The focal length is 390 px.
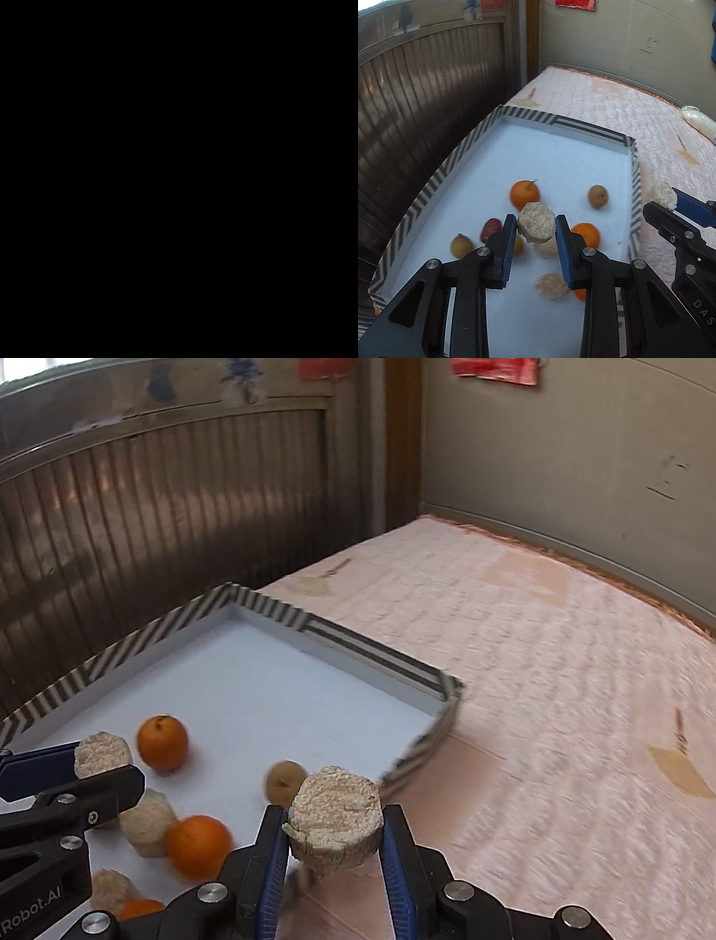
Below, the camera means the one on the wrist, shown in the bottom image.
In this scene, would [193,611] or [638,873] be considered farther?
[193,611]

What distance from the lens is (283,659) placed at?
0.966 feet

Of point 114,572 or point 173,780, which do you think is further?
point 114,572

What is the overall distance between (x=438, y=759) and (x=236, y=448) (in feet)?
1.519

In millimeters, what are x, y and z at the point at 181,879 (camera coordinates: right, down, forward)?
(-85, 109, 150)

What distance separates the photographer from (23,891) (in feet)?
0.160

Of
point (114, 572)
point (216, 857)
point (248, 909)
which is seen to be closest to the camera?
point (248, 909)

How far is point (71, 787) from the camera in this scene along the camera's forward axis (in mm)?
104

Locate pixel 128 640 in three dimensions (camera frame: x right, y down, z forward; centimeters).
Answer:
(-17.4, -1.3, 26.3)

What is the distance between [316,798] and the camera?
11.0cm

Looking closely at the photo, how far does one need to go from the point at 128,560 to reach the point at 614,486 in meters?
0.745

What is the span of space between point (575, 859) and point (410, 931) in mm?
155

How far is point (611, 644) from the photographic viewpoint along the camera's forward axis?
0.342 metres

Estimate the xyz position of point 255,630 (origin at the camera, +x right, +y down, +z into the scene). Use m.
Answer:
(-0.087, -0.017, 0.325)

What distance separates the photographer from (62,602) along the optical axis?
0.338 meters

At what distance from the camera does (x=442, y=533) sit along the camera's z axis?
56.7 centimetres

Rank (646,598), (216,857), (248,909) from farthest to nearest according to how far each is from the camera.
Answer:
(646,598) > (216,857) > (248,909)

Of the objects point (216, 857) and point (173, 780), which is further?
point (173, 780)

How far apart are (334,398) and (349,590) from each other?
39.5 centimetres

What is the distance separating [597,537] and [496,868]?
647mm

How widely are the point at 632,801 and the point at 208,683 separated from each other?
0.308 metres

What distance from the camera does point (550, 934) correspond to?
0.193 feet

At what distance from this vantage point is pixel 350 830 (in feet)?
0.334
